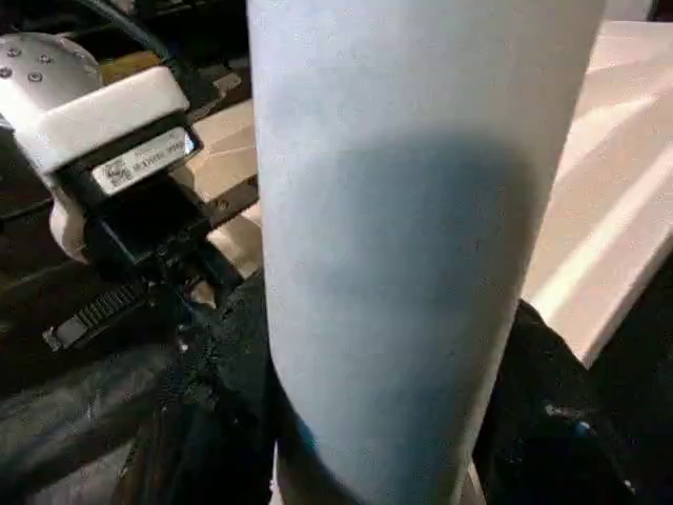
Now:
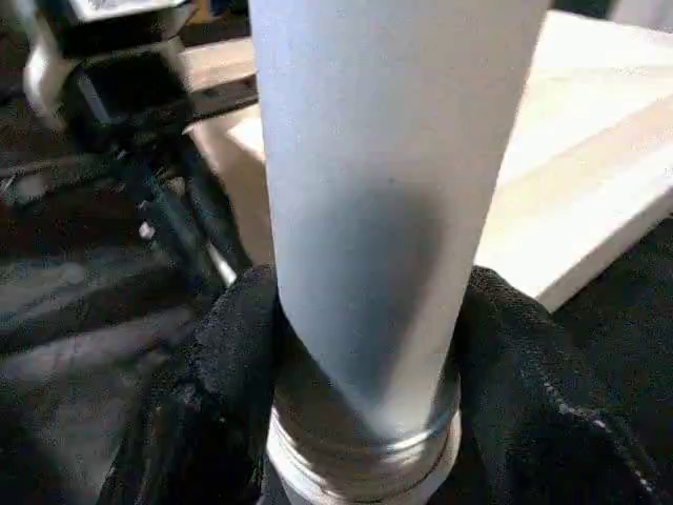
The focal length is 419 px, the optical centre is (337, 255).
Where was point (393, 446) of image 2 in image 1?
out of view
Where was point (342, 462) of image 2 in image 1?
out of view
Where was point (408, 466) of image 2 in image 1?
out of view
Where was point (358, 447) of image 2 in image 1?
out of view
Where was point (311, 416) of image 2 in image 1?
out of view
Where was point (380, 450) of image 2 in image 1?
out of view
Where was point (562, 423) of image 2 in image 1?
on the gripper
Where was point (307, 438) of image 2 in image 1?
out of view
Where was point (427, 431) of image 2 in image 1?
out of view
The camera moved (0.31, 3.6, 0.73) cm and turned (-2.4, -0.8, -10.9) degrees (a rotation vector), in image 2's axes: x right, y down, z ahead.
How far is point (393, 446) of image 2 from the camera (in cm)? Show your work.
In image 1: out of view, so can't triangulate
Estimated depth ≈ 9.5 cm
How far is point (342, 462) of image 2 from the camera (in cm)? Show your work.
In image 1: out of view, so can't triangulate
Estimated depth ≈ 9.7 cm
